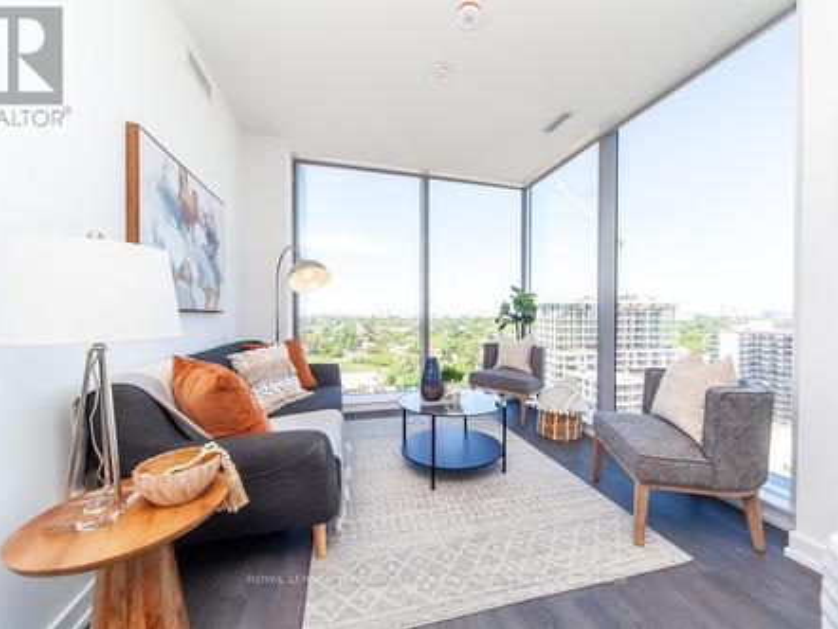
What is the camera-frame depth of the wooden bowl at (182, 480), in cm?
96.1
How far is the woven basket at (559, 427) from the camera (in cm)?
299.6
